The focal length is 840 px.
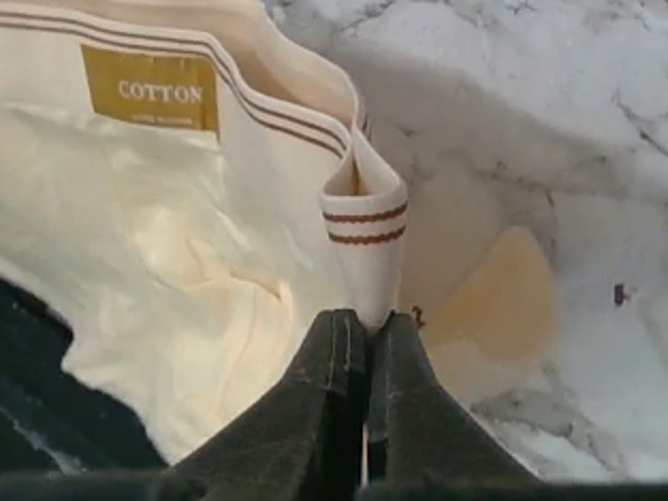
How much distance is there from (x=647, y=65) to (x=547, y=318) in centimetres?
9.2

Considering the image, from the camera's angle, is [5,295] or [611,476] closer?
[611,476]

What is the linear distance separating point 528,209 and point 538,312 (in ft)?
0.119

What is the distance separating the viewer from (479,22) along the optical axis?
0.935ft

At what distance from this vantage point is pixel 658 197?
0.259 meters

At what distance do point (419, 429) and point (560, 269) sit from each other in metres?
0.205

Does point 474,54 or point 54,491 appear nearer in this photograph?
point 54,491

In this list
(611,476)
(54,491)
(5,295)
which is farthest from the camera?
(5,295)

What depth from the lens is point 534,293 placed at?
11.38 inches

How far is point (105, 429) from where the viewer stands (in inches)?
17.25

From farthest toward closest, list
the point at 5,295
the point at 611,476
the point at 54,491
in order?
1. the point at 5,295
2. the point at 611,476
3. the point at 54,491

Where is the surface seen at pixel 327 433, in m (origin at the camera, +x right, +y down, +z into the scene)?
(-0.001, 0.020, 0.091)

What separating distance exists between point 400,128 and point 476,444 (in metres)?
0.234

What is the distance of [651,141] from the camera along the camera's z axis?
10.15 inches

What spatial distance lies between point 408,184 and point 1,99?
14.1cm

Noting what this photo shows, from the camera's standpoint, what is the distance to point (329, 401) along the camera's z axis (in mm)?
100

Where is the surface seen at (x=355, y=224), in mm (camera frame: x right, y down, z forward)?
(4, -5, 150)

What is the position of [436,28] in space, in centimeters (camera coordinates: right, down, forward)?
(3.7, -7.9, 29.5)

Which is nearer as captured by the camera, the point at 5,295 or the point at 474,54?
the point at 474,54

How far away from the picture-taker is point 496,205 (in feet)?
0.959

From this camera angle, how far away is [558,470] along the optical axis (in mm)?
295

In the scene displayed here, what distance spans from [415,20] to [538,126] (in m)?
0.061

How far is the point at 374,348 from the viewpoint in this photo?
12.5 centimetres
